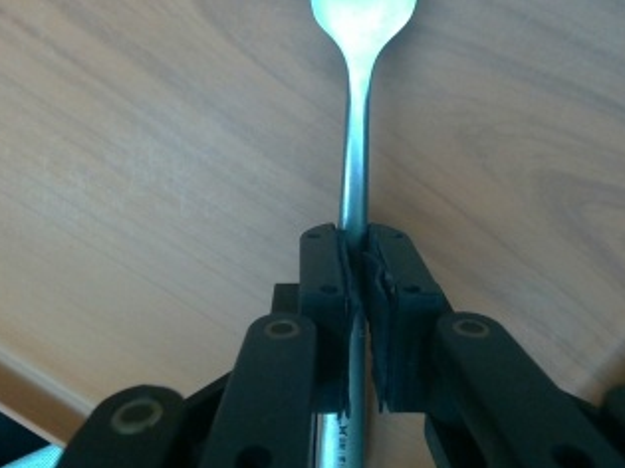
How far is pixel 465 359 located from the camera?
2.47 inches

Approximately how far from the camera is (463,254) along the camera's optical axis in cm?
11.6

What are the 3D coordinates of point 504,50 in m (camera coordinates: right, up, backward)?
(0.046, 0.044, -0.102)

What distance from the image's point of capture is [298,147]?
0.387ft

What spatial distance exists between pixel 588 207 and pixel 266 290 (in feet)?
0.293

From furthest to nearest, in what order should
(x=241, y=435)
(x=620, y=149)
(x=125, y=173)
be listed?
(x=125, y=173)
(x=620, y=149)
(x=241, y=435)

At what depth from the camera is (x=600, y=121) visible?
0.334 ft

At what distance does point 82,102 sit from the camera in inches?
4.99

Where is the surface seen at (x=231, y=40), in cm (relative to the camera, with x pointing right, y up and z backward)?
(-2.2, 5.1, -11.4)

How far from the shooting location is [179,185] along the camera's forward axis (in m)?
0.127

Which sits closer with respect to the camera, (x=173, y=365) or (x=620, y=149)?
(x=620, y=149)

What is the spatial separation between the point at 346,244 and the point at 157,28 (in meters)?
0.080

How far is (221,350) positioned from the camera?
13.9 cm

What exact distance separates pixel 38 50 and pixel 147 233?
61mm

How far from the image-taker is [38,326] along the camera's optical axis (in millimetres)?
150

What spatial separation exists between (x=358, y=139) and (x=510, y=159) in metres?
0.044

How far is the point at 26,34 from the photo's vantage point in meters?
0.125

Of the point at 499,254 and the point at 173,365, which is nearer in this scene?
the point at 499,254

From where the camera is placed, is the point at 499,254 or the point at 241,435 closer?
the point at 241,435

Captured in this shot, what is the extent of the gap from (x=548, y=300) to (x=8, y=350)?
179 millimetres

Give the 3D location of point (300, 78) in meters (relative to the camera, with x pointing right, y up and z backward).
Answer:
(-0.003, 0.041, -0.113)

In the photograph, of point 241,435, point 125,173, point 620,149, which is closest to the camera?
point 241,435
